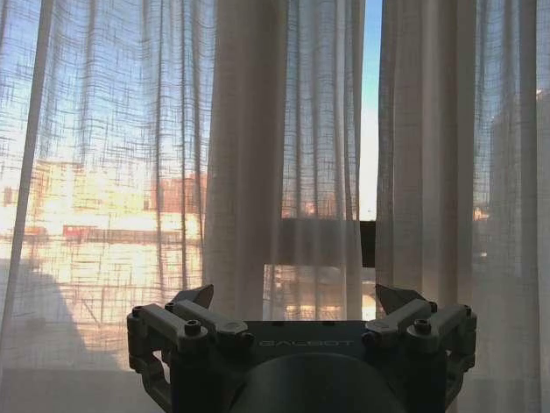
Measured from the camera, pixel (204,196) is 149.0 centimeters away.
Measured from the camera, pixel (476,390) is 131.2 centimeters away.
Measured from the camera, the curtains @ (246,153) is 149.8 centimeters away.
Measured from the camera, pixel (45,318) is 139.8 centimeters away.
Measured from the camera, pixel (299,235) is 146.6 centimeters away.
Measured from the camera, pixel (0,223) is 141.8 centimeters away.
